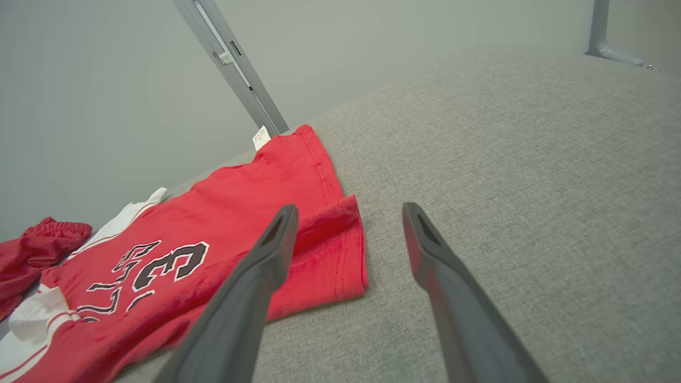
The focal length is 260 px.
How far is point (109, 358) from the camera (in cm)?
18.0
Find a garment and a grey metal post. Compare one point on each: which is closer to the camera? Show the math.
Garment: at (138, 289), depth ≈ 24.3 cm
Grey metal post: at (214, 36), depth ≈ 60.6 cm
Comparison: 24.3 < 60.6
Closer: garment
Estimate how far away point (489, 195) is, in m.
0.18
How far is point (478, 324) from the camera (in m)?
0.06
